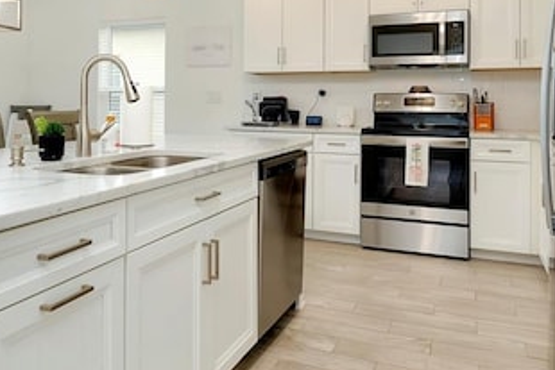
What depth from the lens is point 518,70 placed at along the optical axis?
410 centimetres

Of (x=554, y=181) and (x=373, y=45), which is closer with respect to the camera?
(x=554, y=181)

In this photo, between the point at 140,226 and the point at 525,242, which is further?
the point at 525,242

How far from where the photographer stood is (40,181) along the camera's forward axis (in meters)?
1.43

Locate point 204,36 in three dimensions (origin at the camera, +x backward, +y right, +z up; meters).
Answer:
(-5.06, -0.74, 1.52)

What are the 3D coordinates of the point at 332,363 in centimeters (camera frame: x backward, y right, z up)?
(-238, 23, -75)

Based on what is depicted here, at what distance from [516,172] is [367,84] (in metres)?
1.45

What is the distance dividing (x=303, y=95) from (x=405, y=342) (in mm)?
2760

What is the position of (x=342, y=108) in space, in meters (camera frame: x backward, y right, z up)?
(-4.64, 0.58, 0.71)

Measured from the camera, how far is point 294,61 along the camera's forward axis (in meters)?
4.48

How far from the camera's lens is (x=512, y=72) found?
13.6 ft

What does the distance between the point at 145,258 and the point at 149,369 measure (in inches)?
12.8

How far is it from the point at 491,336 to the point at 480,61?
214cm

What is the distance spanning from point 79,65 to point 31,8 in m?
0.97

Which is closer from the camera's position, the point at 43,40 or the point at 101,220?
the point at 101,220

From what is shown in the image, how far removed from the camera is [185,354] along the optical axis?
1.76 metres

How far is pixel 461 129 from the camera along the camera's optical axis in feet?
12.8

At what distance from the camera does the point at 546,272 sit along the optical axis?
369 centimetres

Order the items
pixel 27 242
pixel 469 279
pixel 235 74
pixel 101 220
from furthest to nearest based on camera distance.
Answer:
pixel 235 74 > pixel 469 279 > pixel 101 220 > pixel 27 242

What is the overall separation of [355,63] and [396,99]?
0.46 meters

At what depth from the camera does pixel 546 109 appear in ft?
5.35

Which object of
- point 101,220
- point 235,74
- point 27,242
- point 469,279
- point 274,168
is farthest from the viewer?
point 235,74

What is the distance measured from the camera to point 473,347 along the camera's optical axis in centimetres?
259
